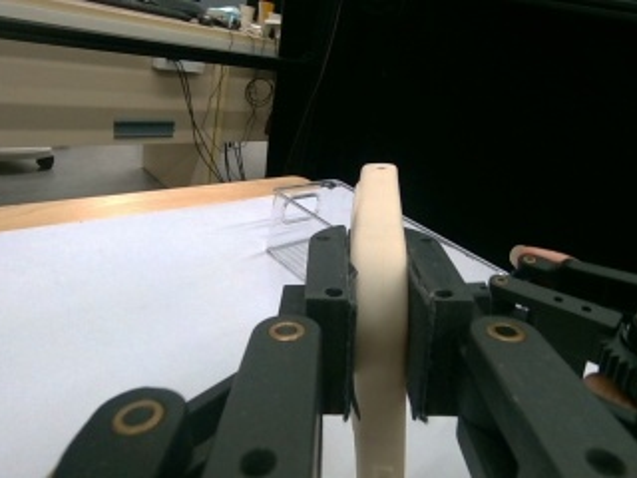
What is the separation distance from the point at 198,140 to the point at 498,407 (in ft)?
5.69

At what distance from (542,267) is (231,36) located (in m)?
1.62

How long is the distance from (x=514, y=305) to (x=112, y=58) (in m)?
1.50

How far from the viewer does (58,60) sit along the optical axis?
1.26m

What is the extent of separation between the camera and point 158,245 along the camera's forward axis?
442 mm

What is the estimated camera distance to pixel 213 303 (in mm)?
379

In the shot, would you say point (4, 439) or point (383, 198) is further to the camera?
point (4, 439)

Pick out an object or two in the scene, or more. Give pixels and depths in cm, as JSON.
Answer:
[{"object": "thin case", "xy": [381, 247], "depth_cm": 9.7}]

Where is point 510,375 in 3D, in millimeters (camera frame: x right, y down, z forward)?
(27, 19, 60)

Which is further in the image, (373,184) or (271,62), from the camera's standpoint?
(271,62)

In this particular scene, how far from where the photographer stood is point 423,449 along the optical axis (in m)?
0.28

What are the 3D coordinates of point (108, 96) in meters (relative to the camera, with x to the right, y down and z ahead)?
(-0.675, -0.458, 1.397)

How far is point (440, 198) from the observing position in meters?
1.35

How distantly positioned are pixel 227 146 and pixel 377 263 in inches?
70.15

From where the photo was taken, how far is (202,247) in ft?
1.50

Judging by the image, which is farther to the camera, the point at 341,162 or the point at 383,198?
the point at 341,162

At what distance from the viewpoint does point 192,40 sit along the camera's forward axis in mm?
1461

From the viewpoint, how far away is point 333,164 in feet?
5.39
